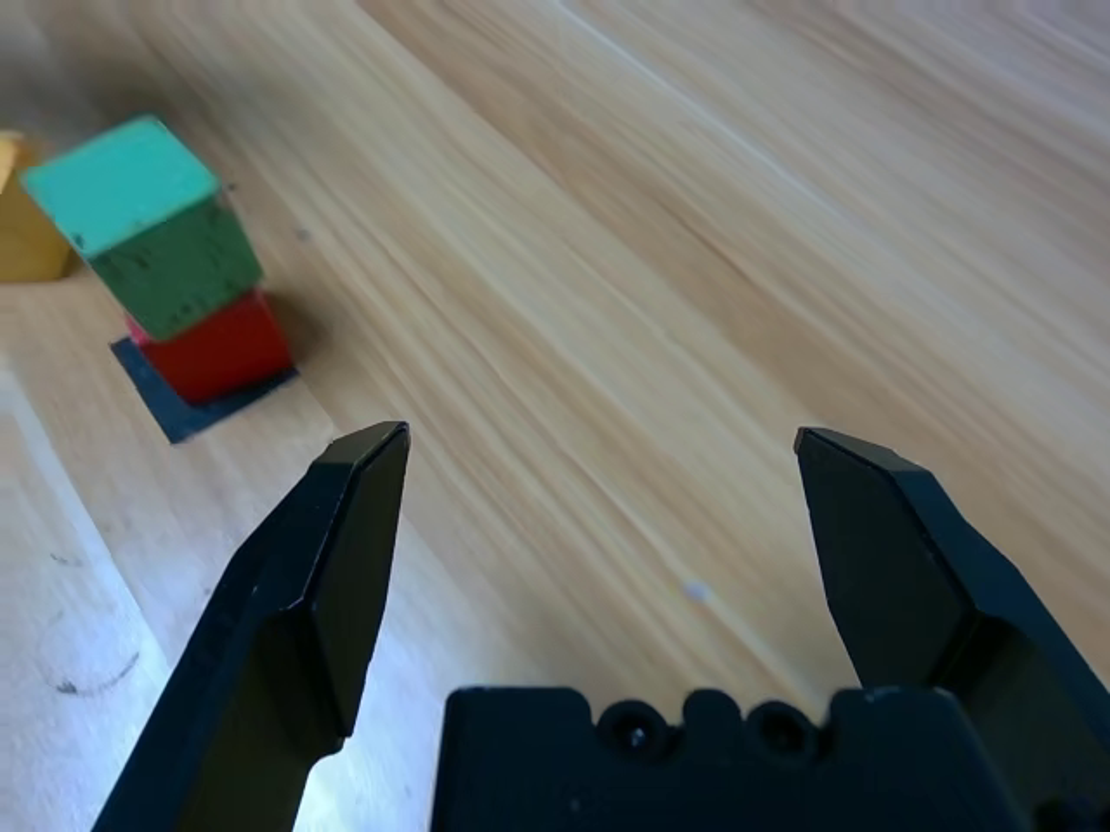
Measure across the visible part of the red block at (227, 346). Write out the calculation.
Physical size ≈ 4.2 cm
Edge pixels: (150, 363), (285, 335)
Size in the image = √((285 - 150)² + (363 - 335)²) = 138 px
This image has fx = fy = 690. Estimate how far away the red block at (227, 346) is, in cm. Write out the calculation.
Distance from the camera = focal length · physical size / size in the image = 690 · 4.2 / 138 = 21.0 cm
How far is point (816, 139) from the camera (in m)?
0.304
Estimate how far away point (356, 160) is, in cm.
30.1
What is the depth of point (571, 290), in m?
0.267
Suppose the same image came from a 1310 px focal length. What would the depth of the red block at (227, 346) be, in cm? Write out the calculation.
Distance from the camera = focal length · physical size / size in the image = 1310 · 4.2 / 138 = 39.9 cm
